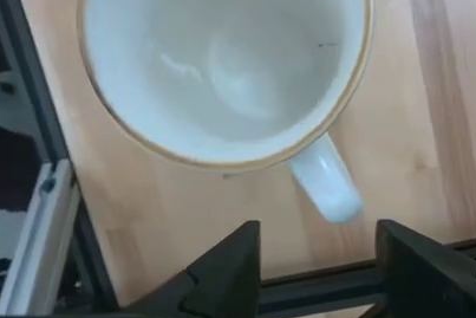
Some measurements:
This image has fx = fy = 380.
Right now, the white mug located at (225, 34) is 6.5 inches from the gripper tips.
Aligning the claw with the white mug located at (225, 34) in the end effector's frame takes 1.8 inches to the left and 1.9 inches up.
